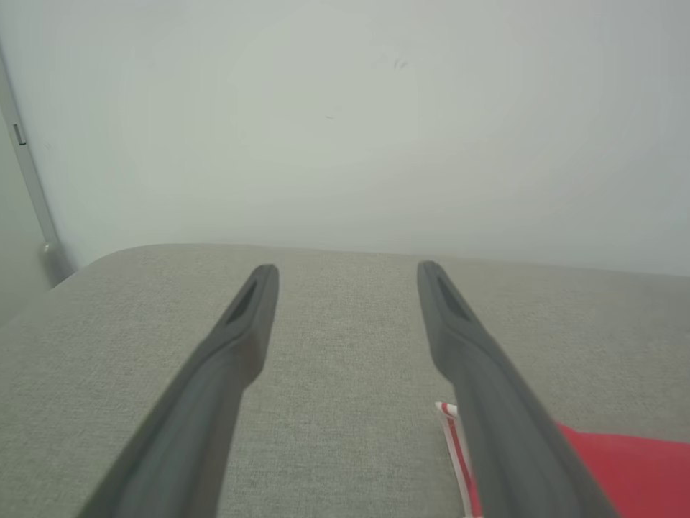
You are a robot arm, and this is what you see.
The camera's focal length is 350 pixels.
<question>Depth check: which is nearer the camera, the dark upright strip seen at column 14, row 129 or the red cloth seen at column 660, row 467? Reply in plain English.</question>
<answer>Looks like the red cloth.</answer>
<question>What distance is pixel column 379, row 406 from the camera at? Reply in plain English.</question>
<answer>About 262 millimeters.</answer>
<question>How much larger is the depth of pixel column 382, row 280 than that of pixel column 402, row 346? Reply in plain English.</question>
<answer>Pixel column 382, row 280 is farther by 105 millimeters.</answer>
<question>Pixel column 105, row 111: less than 400 millimeters from camera?</question>
<answer>No.</answer>
<question>What distance separates pixel column 77, row 60 from the camera? Reply in plain English.</question>
<answer>Close to 562 millimeters.</answer>
<question>Find the depth of pixel column 673, row 272. Reply in plain English.</question>
<answer>686 millimeters, roughly.</answer>
<question>For the log: distance between the dark upright strip seen at column 14, row 129 and pixel column 382, row 280? Reply in plain English.</question>
<answer>690 millimeters or so.</answer>
